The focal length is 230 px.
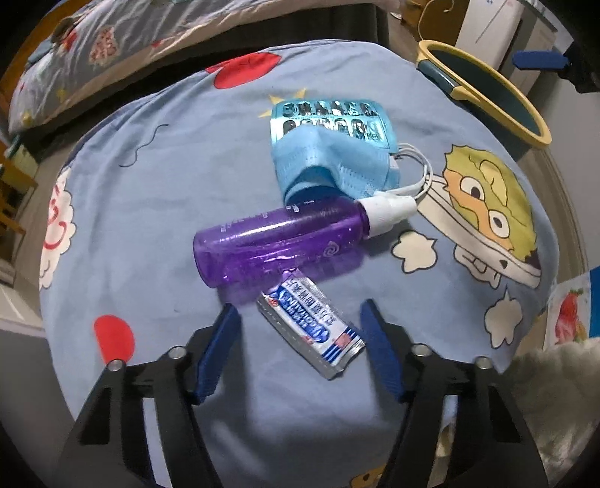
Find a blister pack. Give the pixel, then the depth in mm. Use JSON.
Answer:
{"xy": [330, 118], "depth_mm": 161}

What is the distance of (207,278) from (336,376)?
3.32 inches

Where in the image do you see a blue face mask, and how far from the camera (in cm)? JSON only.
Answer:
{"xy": [333, 161], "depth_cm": 12.4}

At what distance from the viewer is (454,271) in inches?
4.96

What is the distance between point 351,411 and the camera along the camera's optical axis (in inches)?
3.92

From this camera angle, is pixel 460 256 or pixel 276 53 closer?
pixel 460 256

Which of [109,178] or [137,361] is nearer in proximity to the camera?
[137,361]

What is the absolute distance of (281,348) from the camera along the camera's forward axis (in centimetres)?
11.5

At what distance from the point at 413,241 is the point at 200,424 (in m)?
0.172

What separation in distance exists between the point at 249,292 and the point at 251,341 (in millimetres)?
27

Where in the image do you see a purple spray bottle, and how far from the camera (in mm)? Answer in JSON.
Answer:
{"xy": [277, 244], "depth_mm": 110}

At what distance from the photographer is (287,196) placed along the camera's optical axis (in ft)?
0.411

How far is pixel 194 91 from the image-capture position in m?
0.185

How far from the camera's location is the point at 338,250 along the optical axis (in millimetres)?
117

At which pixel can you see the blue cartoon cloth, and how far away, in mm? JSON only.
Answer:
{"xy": [157, 195], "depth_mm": 150}

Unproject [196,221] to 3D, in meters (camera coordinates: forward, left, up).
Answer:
(0.142, 0.069, 0.017)

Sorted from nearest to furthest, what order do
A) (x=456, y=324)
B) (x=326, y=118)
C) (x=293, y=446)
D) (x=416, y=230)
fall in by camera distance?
(x=293, y=446) < (x=456, y=324) < (x=416, y=230) < (x=326, y=118)

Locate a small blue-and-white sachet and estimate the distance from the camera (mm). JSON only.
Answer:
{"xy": [309, 323], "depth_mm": 109}

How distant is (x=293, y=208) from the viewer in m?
0.116

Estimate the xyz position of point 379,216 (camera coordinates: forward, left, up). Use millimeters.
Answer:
(117, -42, 17)

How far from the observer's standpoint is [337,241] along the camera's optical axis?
114mm

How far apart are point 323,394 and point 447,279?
10.2 centimetres
